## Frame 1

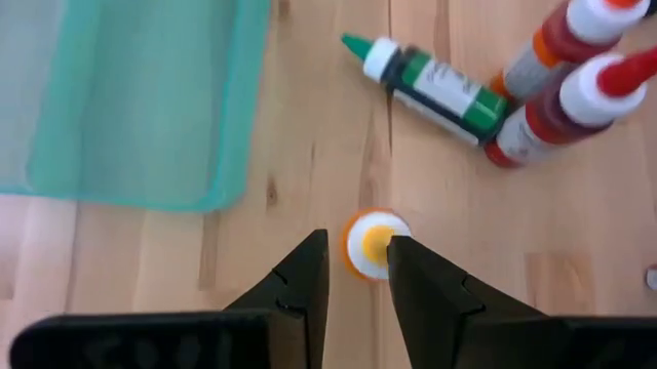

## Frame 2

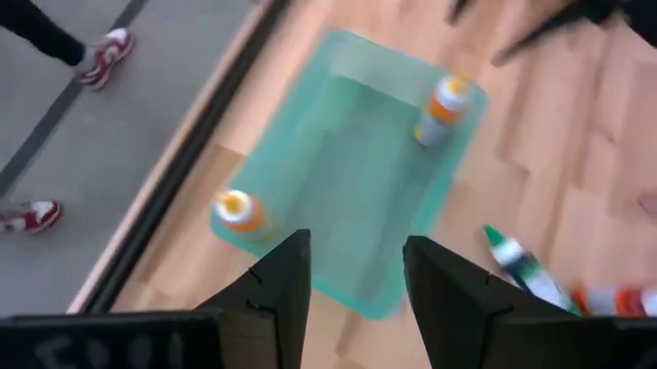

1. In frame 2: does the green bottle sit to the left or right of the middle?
Right.
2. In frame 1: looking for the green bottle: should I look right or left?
Right.
